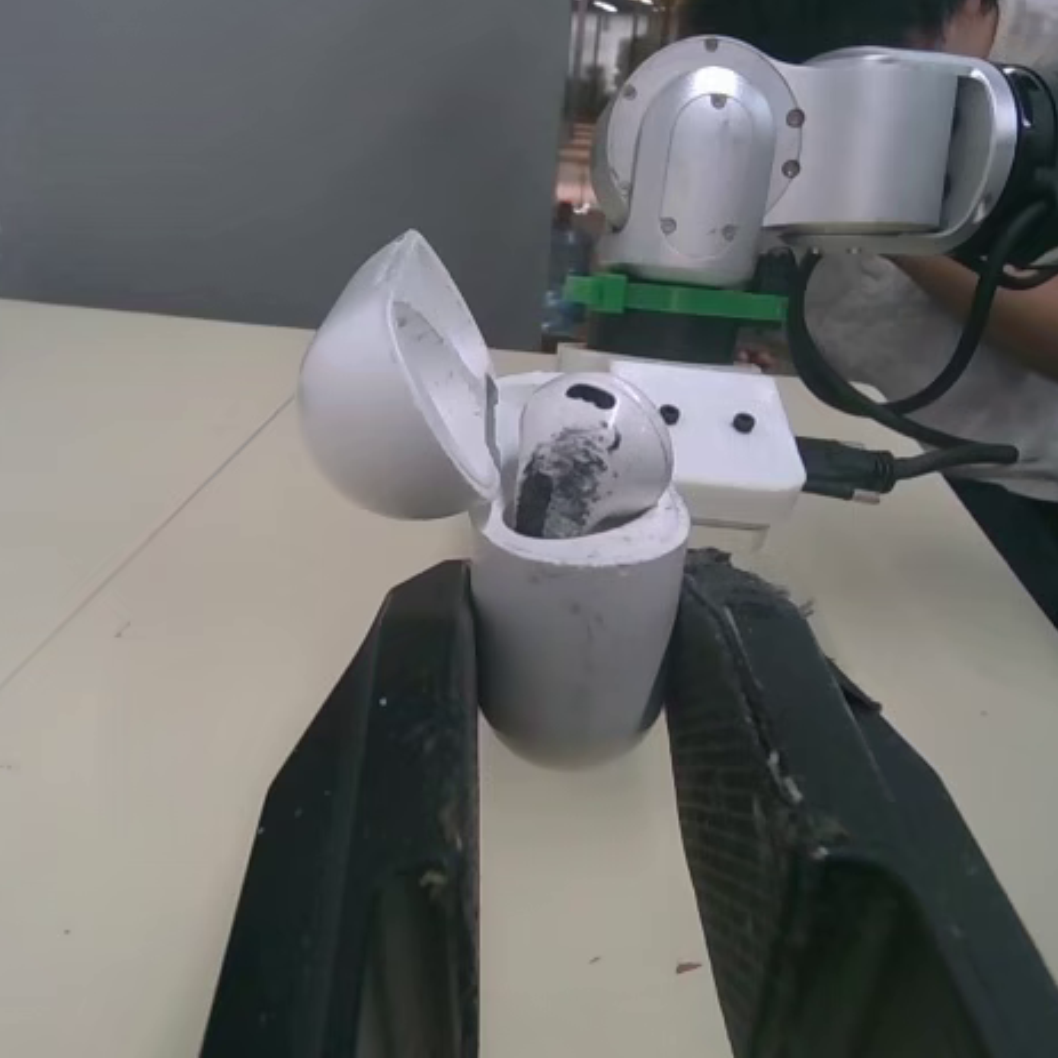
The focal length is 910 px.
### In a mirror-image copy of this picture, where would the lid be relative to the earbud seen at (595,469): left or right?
right

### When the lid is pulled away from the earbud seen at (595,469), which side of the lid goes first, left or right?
left

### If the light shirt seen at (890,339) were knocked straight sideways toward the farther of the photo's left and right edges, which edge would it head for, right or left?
left

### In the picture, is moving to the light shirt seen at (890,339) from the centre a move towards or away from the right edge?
towards

